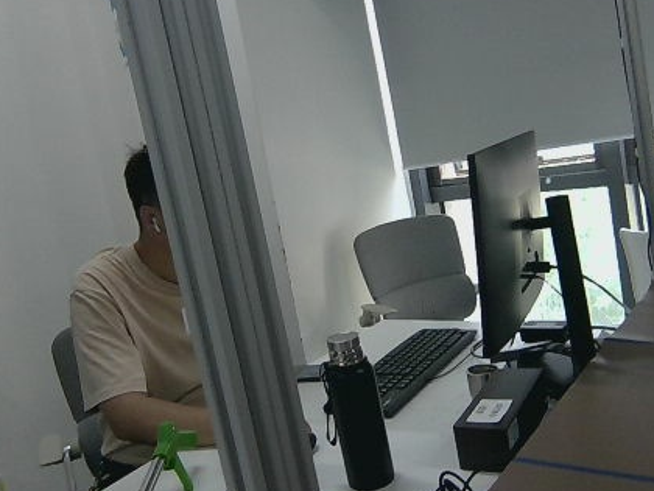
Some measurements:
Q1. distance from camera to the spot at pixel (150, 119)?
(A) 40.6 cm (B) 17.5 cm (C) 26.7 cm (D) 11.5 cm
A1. A

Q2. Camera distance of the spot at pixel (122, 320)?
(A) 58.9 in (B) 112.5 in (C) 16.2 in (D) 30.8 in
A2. A

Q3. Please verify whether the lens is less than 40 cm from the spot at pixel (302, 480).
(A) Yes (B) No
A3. B

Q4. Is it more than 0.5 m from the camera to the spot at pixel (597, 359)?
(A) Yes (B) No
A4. A

